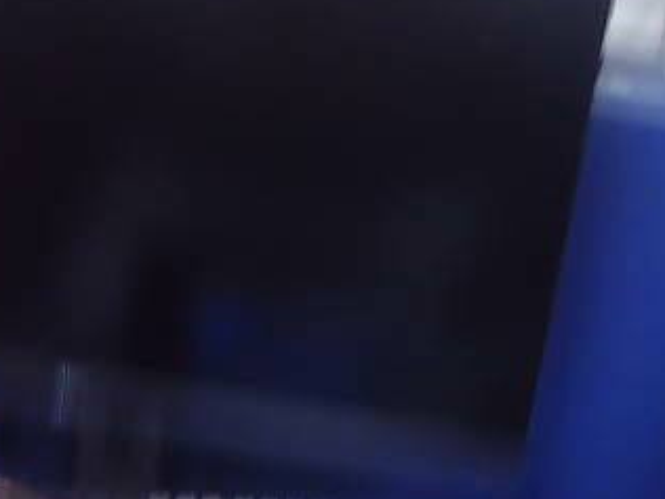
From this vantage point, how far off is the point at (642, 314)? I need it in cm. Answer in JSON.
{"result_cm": 70.2}
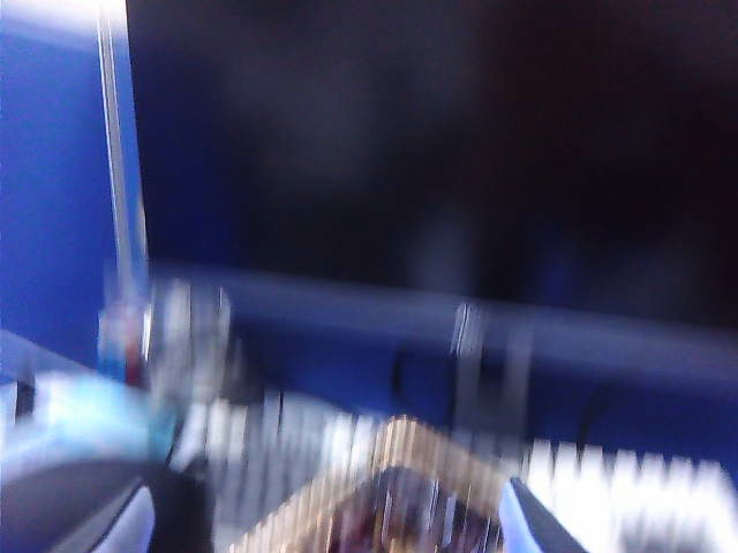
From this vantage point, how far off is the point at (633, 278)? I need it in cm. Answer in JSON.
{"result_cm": 33.1}
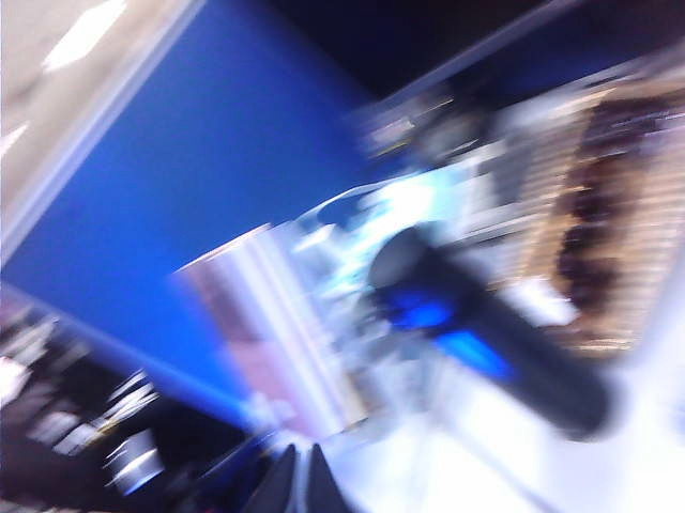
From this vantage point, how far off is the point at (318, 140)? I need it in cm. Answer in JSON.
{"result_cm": 83.7}
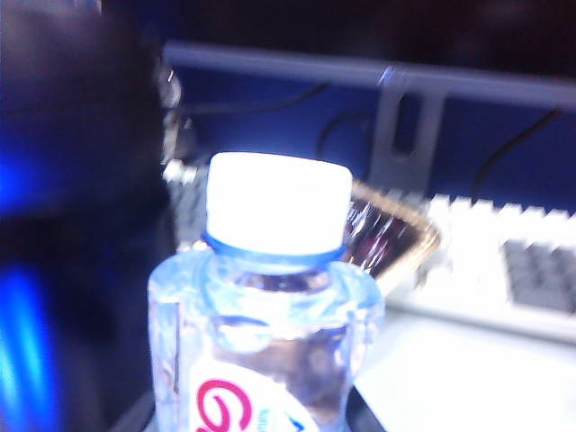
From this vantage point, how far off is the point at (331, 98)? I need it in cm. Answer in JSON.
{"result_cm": 47.7}
